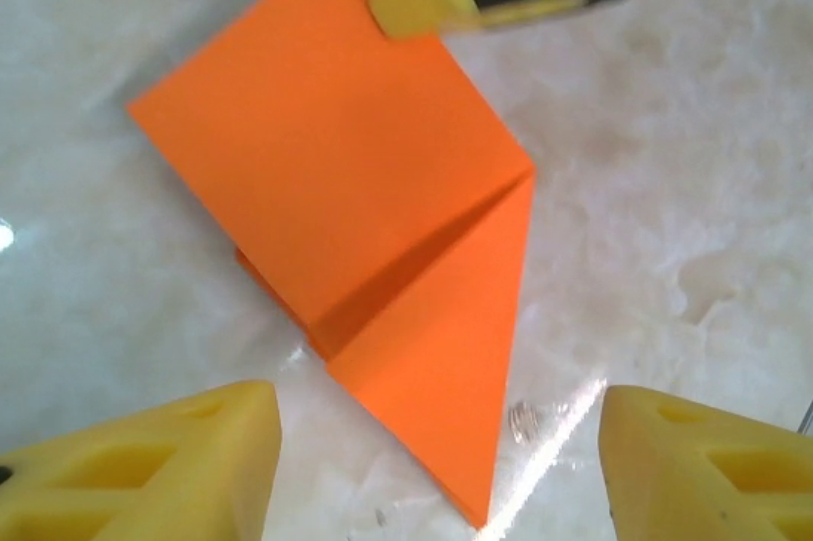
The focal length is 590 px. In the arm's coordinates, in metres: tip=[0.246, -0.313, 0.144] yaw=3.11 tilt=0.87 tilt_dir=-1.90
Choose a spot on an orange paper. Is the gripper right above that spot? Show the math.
Orange paper: at (364, 182)
Going straight down, the gripper lands at: (320, 416)
Gap right in the picture ≈ 0.002 m
Gap up in the picture ≈ 0.071 m
Picture right, in the arm's axes = (cos(yaw), sin(yaw)) = (cos(3.11), sin(3.11)) = (-1.000, 0.032)
Picture up, in the arm's axes = (-sin(yaw), cos(yaw)) = (-0.032, -1.000)
Move = gap right * picture right + gap up * picture up = 0.002 * (-1.000, 0.032) + 0.071 * (-0.032, -1.000) = (-0.004, -0.071) m
Target = tip + move = (0.246, -0.313) + (-0.004, -0.071) = (0.242, -0.384) m
Distance to move = sqrt((-0.004)^2 + (-0.071)^2) = 0.071 m
Lined up (within 0.02 m)? 0.071 >= 0.02, so no
